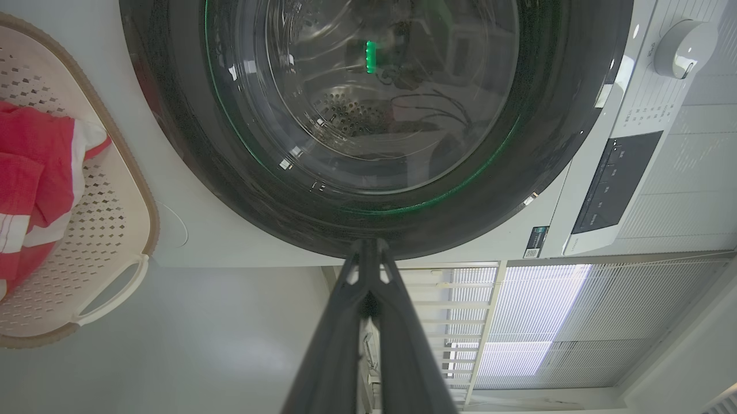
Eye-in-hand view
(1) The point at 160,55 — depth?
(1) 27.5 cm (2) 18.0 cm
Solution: (1) 27.5 cm
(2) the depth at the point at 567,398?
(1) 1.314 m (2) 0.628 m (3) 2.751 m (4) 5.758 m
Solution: (3) 2.751 m
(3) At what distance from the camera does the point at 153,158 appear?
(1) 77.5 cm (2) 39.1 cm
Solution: (2) 39.1 cm
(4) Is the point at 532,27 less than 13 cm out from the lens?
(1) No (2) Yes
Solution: (1) No
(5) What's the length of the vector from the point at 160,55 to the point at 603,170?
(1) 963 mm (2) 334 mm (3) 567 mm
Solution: (3) 567 mm
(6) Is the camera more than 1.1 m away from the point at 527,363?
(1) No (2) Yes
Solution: (2) Yes
